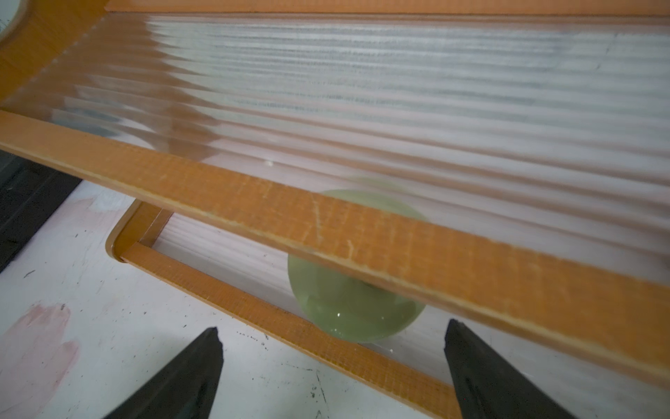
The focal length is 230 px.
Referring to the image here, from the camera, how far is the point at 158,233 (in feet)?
0.899

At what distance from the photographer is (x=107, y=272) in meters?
0.268

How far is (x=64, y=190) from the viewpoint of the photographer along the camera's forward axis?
0.325m

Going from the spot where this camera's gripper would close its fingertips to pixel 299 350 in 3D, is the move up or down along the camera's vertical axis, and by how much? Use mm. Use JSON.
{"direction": "down", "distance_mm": 54}

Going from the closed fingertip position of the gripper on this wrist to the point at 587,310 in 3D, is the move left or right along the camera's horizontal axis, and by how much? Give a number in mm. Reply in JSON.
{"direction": "right", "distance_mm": 57}

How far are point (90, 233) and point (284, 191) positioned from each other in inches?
14.36

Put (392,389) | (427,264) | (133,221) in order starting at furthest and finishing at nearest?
1. (133,221)
2. (392,389)
3. (427,264)

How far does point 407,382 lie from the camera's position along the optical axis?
161 millimetres

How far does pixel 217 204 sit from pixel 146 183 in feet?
0.120

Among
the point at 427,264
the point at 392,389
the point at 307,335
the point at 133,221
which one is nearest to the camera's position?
the point at 427,264

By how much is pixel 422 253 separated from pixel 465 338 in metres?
0.041

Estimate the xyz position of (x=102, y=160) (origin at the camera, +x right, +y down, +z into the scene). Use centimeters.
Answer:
(-10.2, -1.9, 10.4)

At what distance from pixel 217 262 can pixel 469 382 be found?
0.236m

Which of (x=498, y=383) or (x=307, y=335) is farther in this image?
(x=307, y=335)

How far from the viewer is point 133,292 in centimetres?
25.2

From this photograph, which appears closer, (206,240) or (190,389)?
(190,389)

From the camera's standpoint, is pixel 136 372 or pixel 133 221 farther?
pixel 133 221

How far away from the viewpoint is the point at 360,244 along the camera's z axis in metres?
0.068

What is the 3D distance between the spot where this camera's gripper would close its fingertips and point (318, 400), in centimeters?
12.9

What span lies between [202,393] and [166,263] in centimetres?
19.1

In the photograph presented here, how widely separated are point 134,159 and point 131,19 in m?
0.149

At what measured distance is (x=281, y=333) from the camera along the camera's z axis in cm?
18.6

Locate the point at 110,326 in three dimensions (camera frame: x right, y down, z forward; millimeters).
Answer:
(-227, 116, 240)

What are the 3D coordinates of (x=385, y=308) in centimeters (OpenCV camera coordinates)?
(2.5, 4.5, 10.8)

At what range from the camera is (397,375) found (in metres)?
0.165

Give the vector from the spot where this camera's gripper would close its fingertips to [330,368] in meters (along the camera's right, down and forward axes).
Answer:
(-0.002, 0.075, 0.097)

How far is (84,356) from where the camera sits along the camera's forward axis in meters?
0.231
